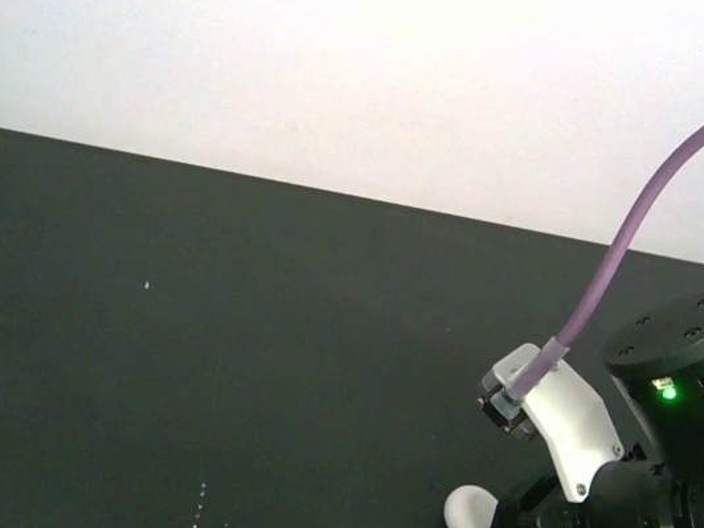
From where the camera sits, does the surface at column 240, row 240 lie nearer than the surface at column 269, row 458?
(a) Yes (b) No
(b) No
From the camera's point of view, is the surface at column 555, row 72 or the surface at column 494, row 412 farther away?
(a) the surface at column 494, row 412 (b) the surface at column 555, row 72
(b) the surface at column 555, row 72
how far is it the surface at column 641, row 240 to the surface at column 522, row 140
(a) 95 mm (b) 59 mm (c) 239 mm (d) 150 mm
(c) 239 mm
